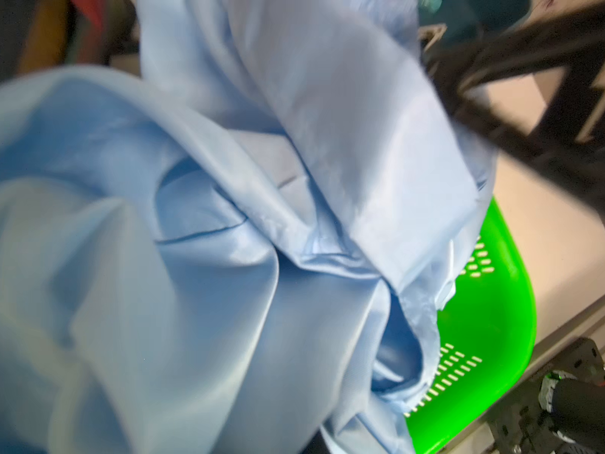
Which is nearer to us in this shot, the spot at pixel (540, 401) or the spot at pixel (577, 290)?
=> The spot at pixel (540, 401).
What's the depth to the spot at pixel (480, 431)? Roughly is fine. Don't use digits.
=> Thirty-two centimetres.
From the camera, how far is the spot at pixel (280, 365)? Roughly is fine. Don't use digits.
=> Eight centimetres.
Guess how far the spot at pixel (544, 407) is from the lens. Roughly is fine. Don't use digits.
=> Thirty-three centimetres.
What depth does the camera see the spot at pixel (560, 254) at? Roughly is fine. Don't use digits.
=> Forty-one centimetres.
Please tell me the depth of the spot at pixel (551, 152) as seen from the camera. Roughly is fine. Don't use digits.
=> Eight centimetres.
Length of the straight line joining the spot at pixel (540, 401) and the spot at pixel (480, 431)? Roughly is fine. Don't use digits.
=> Eight centimetres.
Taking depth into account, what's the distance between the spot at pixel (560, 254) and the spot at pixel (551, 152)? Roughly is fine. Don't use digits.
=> Forty-five centimetres.
